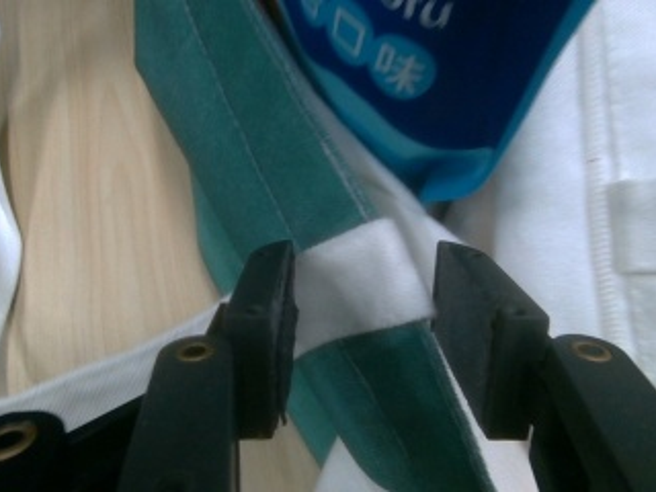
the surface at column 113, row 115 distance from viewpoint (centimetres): 22
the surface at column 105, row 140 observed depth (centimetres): 22
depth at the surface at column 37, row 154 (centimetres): 22
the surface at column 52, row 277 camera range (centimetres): 19
